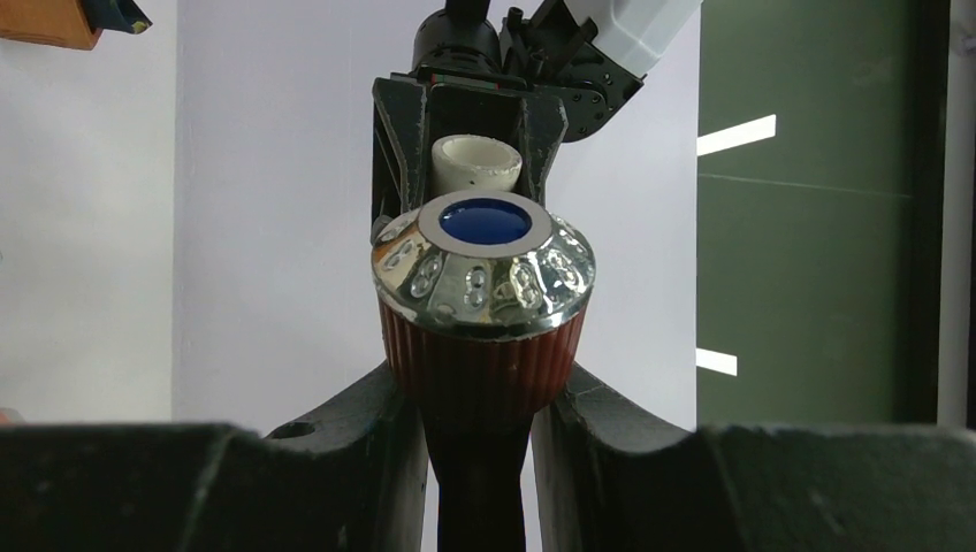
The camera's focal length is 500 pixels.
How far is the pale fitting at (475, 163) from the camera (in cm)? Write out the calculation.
True size ≈ 3.4 cm
Edge pixels: (432, 166), (521, 160)
Size in pixels = √((521 − 432)² + (166 − 160)²) = 89 px
Depth = focal length × true size ÷ size in pixels = 500 × 3.4 ÷ 89 = 19.1 cm
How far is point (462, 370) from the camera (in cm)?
7.8
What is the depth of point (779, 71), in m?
1.29
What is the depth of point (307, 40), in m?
0.76
